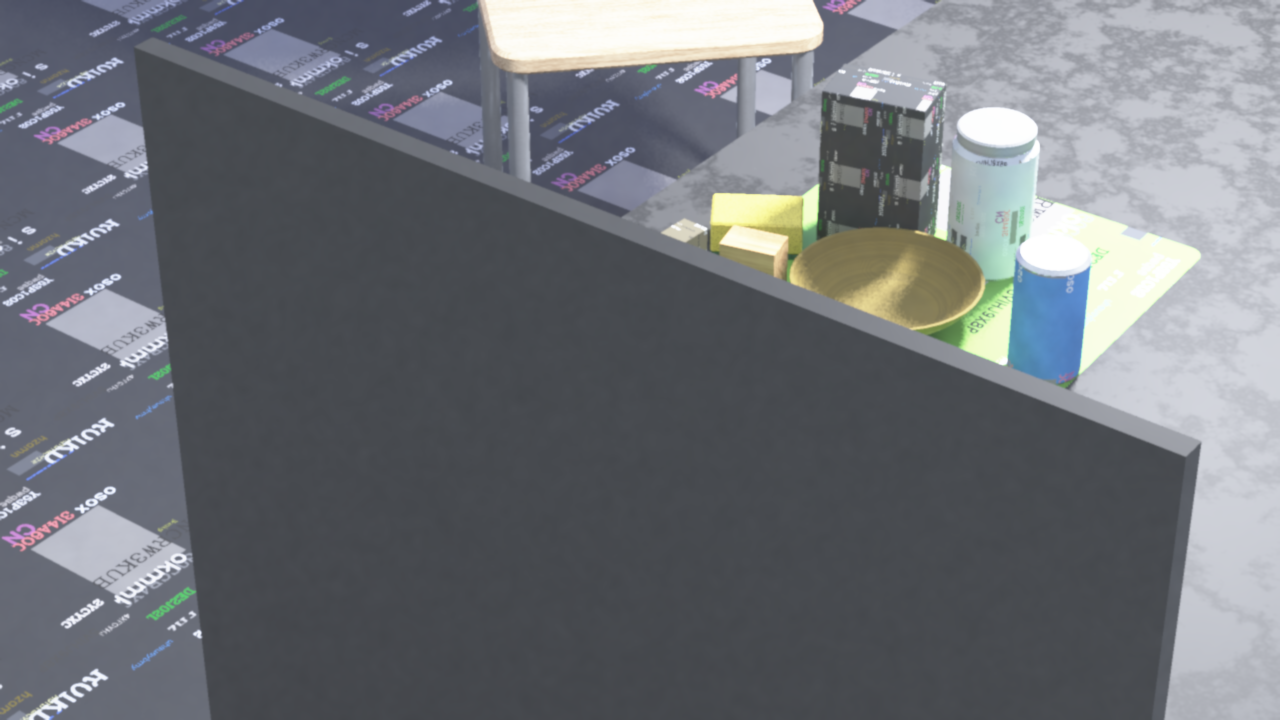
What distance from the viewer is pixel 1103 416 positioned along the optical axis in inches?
67.27

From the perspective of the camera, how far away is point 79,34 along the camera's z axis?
15.325 ft

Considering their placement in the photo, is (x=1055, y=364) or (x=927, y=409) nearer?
(x=927, y=409)

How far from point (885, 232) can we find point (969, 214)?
0.292 feet

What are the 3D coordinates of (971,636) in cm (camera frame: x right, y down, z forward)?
(22.0, 18.3, 185.4)

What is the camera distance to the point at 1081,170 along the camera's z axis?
281.6cm

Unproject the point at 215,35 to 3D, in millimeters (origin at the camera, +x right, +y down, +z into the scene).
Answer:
(-708, -541, 4667)

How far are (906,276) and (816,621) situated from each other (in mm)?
752

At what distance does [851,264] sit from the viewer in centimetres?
264.0

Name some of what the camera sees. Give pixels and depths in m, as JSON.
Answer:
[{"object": "can", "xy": [1049, 308], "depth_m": 2.445}, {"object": "bowl", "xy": [893, 275], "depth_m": 2.638}]

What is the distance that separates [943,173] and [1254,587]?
2.278ft

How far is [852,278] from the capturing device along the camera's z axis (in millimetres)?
2633

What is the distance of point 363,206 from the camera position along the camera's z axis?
2037 millimetres

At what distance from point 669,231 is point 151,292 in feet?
5.21

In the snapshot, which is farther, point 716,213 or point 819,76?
point 819,76

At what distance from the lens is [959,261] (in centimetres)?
261.6

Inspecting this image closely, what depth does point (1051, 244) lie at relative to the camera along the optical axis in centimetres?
246.2
